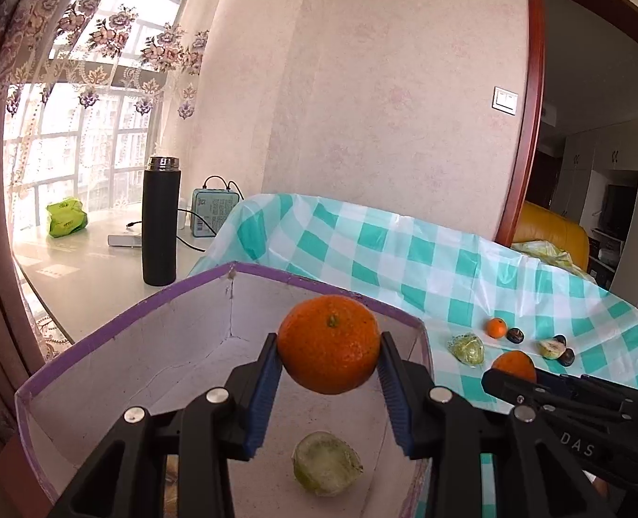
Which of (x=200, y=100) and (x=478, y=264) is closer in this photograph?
(x=478, y=264)

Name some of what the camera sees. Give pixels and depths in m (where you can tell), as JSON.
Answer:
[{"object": "black flask", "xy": [159, 222], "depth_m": 0.420}, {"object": "green bag", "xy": [65, 217]}, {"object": "cable", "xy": [204, 220]}, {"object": "yellow sofa", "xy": [552, 238], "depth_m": 1.263}, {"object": "open purple box", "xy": [101, 334], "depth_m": 0.186}, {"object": "pale green fruit", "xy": [326, 464], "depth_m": 0.198}]

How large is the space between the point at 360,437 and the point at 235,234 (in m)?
0.30

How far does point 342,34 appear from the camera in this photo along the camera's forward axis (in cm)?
87.3

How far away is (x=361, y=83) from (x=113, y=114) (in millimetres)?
996

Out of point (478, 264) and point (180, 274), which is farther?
point (478, 264)

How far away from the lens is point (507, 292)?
0.56m

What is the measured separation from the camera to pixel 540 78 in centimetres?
65.1

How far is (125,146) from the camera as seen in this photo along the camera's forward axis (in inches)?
37.68

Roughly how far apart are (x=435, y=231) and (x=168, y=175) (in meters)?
0.55

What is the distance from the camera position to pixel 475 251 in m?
0.58

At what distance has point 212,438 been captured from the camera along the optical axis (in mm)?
57

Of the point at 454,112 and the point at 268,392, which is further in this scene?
the point at 454,112

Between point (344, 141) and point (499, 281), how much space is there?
72.4 cm

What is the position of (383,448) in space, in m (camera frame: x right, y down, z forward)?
(0.066, 0.199, 0.251)

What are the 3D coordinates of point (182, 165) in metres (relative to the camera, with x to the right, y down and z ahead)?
(-0.527, -0.363, 0.984)

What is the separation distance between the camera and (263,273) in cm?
35.4

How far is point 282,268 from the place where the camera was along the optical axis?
0.45 meters
